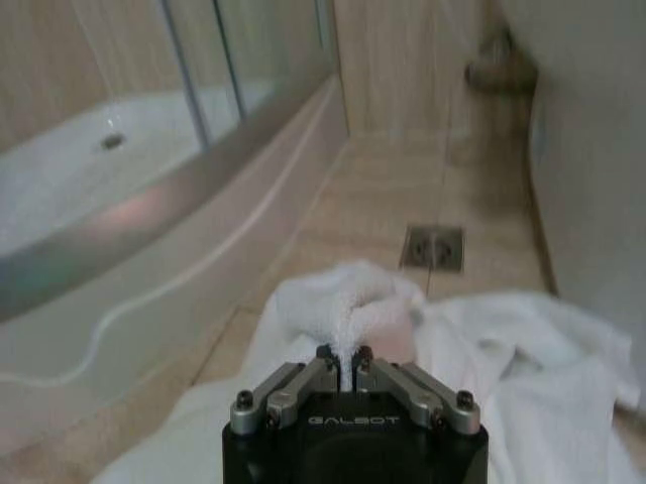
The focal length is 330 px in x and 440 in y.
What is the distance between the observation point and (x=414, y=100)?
0.900 meters

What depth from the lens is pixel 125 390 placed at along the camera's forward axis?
53.8cm

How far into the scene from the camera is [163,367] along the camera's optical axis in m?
0.561

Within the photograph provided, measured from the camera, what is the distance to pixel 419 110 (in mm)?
904

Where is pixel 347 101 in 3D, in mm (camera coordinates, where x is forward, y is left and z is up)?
(953, -65, 312)

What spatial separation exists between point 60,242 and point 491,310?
552 millimetres

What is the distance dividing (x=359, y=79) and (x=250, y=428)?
89.8cm

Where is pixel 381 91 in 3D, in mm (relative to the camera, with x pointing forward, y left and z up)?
(917, -156, 321)

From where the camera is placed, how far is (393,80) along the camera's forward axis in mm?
895

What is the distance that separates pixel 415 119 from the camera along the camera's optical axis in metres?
0.916

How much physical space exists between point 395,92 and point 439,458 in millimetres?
893

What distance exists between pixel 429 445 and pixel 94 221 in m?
0.486

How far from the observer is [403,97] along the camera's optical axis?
90.5cm

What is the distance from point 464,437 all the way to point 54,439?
638 millimetres

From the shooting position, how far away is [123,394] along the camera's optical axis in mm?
537

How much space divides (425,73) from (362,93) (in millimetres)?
172

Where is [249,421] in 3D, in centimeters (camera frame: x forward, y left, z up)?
(12.4, 2.9, -5.1)

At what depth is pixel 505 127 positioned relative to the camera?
83.0 centimetres
